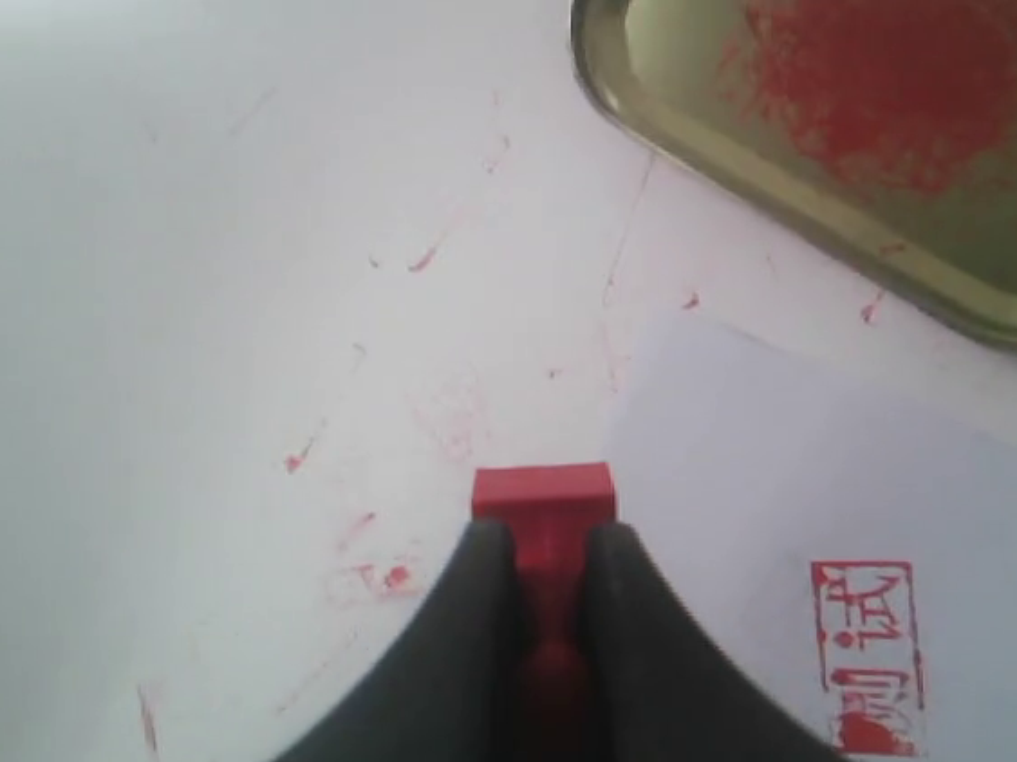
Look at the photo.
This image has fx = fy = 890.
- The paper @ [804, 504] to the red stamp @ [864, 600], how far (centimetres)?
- 2.2 centimetres
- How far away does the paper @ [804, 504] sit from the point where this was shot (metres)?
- 0.189 metres
